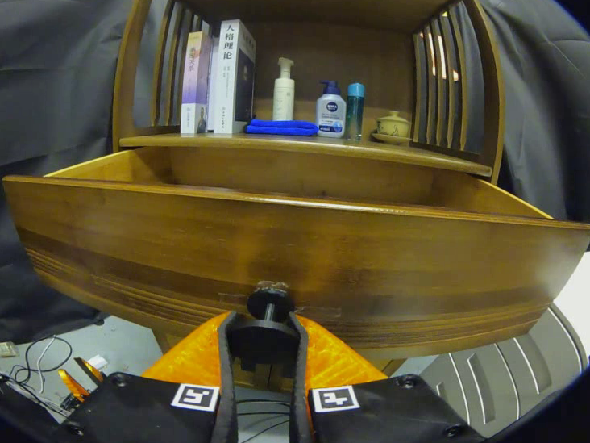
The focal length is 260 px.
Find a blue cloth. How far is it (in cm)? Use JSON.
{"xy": [282, 128], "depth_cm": 46.0}
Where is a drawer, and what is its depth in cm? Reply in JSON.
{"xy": [296, 251], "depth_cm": 14.2}
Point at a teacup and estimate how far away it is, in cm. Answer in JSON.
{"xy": [393, 127], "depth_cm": 48.6}
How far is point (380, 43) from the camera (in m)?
0.49
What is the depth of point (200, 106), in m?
0.43
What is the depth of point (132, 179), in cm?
34.1
